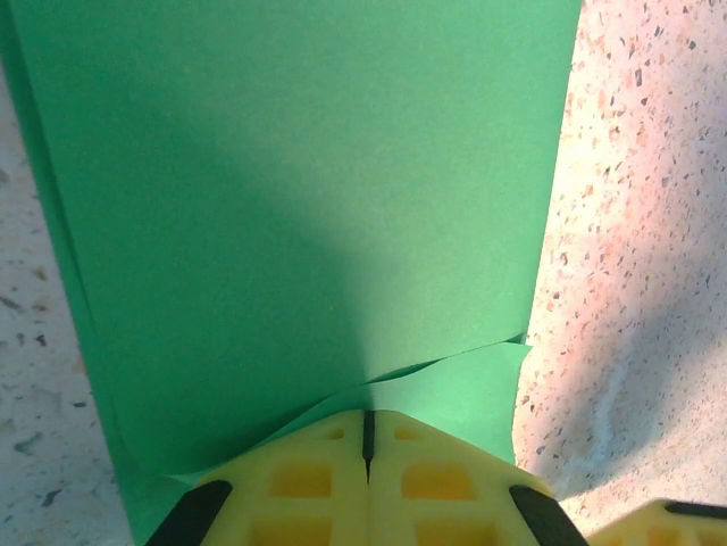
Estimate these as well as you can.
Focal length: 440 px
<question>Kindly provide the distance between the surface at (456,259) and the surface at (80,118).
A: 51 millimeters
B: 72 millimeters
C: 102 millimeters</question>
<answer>B</answer>
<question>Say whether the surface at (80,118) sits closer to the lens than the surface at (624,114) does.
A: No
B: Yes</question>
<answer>B</answer>
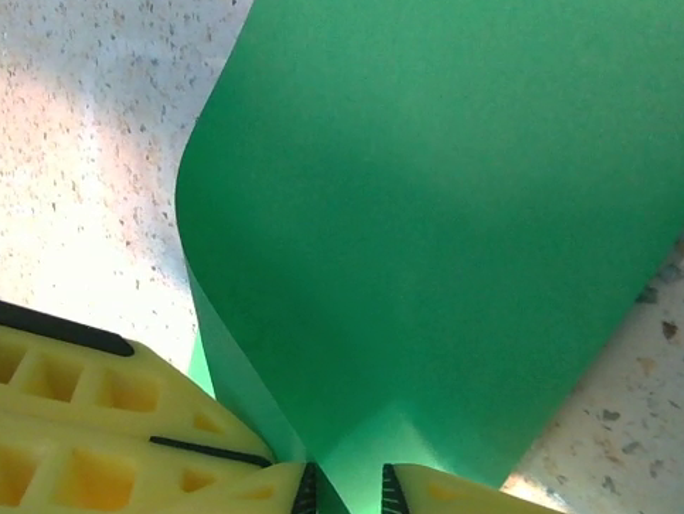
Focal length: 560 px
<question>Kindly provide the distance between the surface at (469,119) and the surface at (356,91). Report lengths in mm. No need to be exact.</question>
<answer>24 millimeters.</answer>
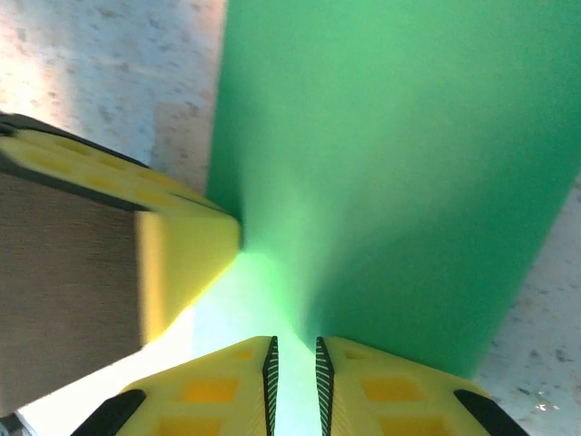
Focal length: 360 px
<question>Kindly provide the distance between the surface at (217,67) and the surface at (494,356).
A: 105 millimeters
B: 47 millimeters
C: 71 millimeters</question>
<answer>A</answer>
